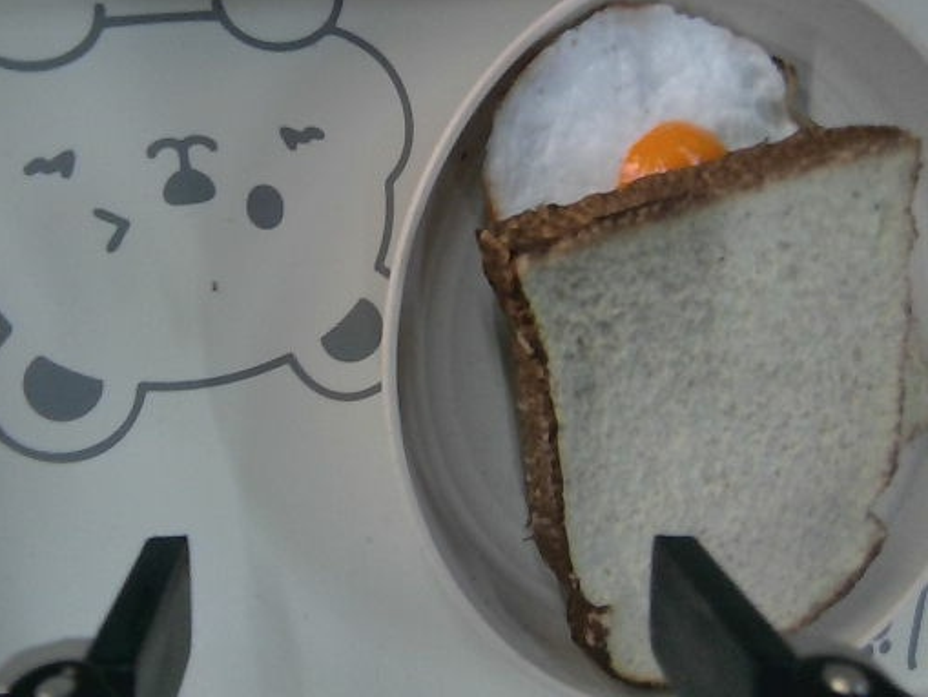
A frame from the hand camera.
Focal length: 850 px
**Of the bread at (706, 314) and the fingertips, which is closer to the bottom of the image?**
The fingertips

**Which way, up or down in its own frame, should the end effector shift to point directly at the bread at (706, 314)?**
Up

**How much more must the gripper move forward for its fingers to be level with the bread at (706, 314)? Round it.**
4 cm

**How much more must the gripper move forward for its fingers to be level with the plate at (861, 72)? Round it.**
9 cm

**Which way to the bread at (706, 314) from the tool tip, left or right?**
Right

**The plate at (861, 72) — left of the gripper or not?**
No

